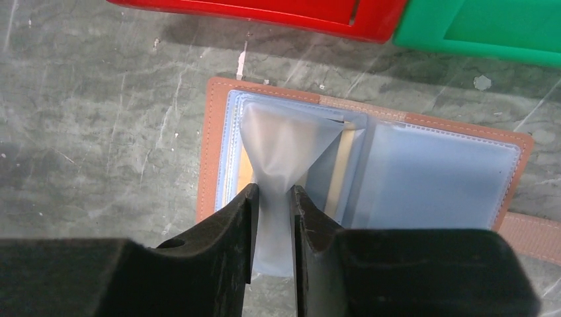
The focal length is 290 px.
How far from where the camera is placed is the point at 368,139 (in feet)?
0.486

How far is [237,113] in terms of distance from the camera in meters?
0.156

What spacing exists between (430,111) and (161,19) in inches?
5.75

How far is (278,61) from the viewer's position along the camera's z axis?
14.6 centimetres

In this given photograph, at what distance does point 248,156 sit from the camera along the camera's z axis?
6.01 inches

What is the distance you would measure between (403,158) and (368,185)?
23mm

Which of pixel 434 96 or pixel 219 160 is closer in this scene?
pixel 434 96

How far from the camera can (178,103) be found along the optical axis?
0.160 m

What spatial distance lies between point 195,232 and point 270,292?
0.121 metres

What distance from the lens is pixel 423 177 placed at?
14.9 centimetres

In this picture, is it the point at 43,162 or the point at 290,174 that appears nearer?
the point at 290,174

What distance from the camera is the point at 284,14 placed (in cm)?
10.9

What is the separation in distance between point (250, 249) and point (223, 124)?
74 millimetres

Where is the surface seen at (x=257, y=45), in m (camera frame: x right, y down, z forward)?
(-0.014, -0.057, 0.146)

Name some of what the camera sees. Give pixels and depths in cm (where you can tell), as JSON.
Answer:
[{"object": "red bin", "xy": [264, 10]}, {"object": "card holder", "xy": [209, 152], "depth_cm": 16.4}, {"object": "desk", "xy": [99, 131], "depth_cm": 17.2}]

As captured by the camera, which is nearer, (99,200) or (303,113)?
(303,113)

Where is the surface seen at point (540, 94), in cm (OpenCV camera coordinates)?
(11.9, -2.9, 13.3)

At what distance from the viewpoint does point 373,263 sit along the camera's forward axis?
3.1cm
